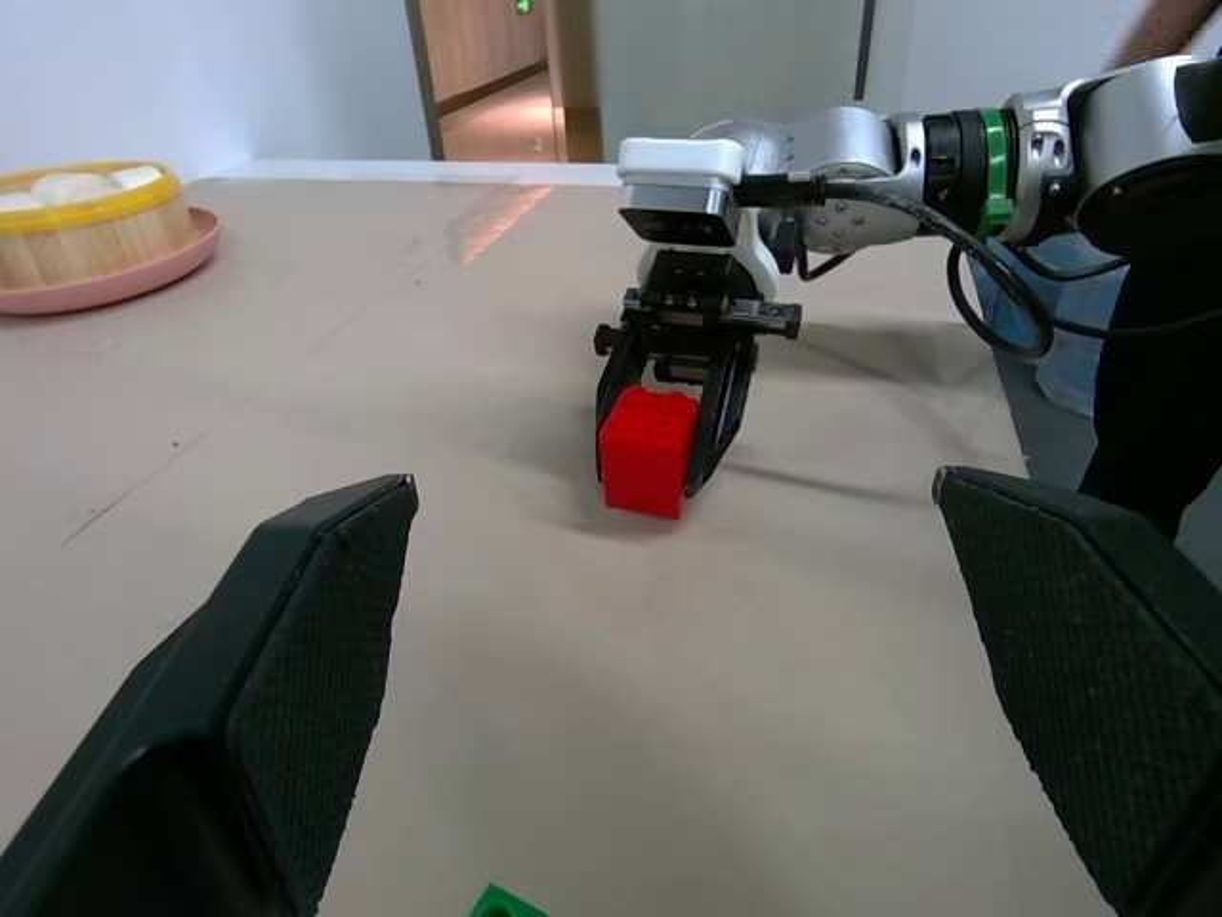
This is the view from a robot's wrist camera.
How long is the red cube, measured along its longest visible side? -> around 46 mm
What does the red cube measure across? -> around 33 mm
